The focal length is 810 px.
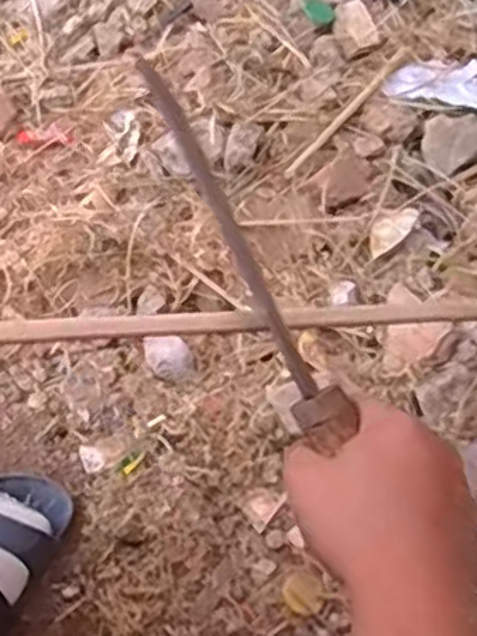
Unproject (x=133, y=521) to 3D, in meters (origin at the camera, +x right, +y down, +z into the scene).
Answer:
(-0.103, 0.198, 0.778)

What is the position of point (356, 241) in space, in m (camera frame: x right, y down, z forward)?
(0.129, -0.085, 0.928)

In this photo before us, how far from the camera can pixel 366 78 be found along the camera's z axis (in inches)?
40.93

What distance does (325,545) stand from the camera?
0.407m

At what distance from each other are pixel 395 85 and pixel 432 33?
0.125 meters

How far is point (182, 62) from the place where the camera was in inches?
40.22

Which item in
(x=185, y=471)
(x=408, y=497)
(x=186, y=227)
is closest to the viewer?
(x=408, y=497)

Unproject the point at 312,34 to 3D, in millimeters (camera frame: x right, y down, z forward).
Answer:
(93, -369, 1067)

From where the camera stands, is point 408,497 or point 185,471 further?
point 185,471

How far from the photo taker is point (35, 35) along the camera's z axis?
1.036 metres

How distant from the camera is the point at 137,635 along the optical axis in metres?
0.743

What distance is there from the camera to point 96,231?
866 millimetres

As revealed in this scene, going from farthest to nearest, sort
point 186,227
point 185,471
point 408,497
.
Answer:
point 186,227 > point 185,471 > point 408,497

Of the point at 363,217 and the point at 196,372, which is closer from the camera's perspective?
the point at 196,372

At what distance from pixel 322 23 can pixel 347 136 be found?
0.191 metres

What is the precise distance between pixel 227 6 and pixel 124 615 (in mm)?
781

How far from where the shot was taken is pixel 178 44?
1038 mm

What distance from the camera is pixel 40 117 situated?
3.191ft

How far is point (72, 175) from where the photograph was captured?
935 mm

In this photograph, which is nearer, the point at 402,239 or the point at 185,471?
the point at 185,471

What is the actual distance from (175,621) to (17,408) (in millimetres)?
259

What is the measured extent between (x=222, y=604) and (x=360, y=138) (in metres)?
0.556

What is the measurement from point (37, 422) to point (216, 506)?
0.199 m
